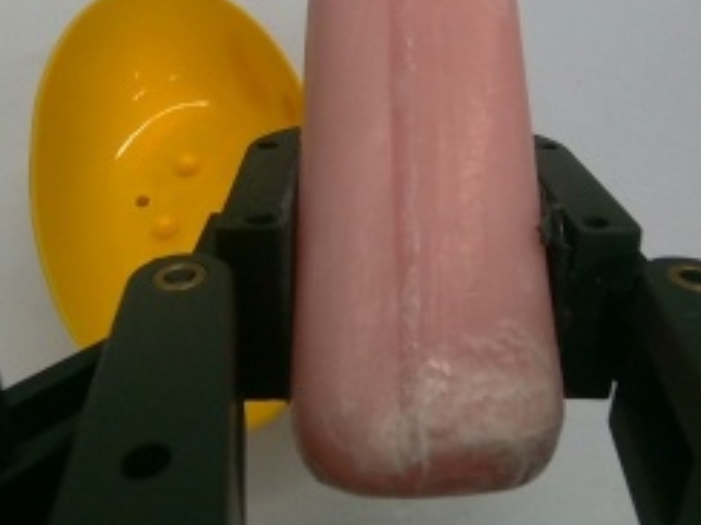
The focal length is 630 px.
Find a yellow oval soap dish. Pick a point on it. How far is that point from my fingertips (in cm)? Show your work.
Where the fingertips would meet: pixel (415, 236), depth ~ 11.4 cm
Yellow oval soap dish: pixel (142, 164), depth ~ 18.6 cm
Ahead = object depth - fingertip depth = 18.6 - 11.4 = 7.2 cm
Right of the fingertips ~ -7.5 cm
Down from the fingertips ~ -1.7 cm
Total distance = sqrt(ahead**2 + right**2 + down**2) = sqrt(7.2**2 + (-7.5)**2 + (-1.7)**2) = 10.5 cm
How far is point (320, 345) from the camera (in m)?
0.076
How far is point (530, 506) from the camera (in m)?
0.178
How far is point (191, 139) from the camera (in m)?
0.190
